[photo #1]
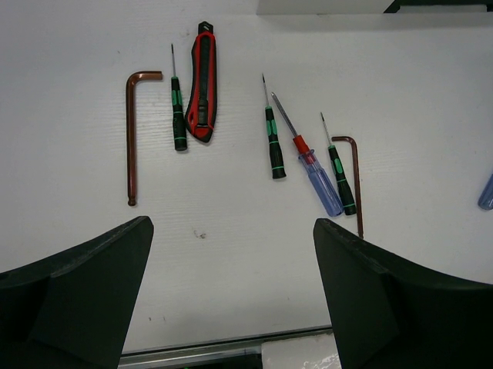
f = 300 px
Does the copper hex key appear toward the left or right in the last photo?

left

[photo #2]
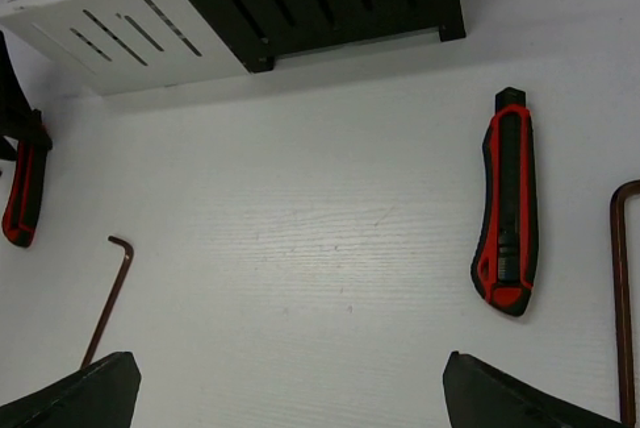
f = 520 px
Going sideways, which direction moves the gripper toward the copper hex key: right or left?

right

